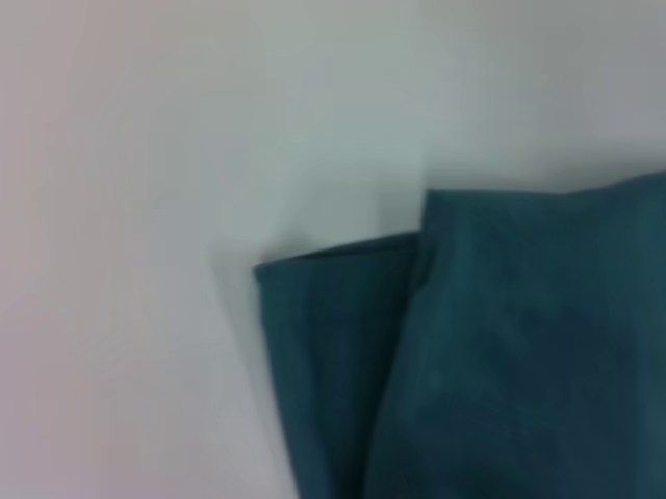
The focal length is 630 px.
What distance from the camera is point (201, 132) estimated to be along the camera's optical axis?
0.217 m

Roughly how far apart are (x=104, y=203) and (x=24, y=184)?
2.4 cm

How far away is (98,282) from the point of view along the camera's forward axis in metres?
0.201

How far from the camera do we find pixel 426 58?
24.1 centimetres

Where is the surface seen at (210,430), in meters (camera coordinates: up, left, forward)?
(-0.056, 0.036, 0.200)

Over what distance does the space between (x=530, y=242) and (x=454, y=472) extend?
0.081 m

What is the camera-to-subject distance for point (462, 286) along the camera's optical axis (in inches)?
8.21

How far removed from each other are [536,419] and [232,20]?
0.172 m

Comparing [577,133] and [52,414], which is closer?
[52,414]

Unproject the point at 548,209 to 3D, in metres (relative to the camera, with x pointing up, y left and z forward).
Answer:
(0.016, -0.078, 0.224)

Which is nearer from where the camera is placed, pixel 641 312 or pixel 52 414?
pixel 52 414

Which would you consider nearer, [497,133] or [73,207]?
[73,207]

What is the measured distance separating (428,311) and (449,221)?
0.099 feet

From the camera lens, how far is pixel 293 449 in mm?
202

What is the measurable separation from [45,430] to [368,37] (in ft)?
0.566

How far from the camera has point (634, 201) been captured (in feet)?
0.767

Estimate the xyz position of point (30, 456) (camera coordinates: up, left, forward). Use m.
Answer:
(-0.060, 0.087, 0.188)

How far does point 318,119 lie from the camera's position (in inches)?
8.92

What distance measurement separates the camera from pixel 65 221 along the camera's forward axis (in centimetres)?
20.2

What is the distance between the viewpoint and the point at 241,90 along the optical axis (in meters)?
0.222

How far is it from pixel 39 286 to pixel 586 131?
0.206 meters
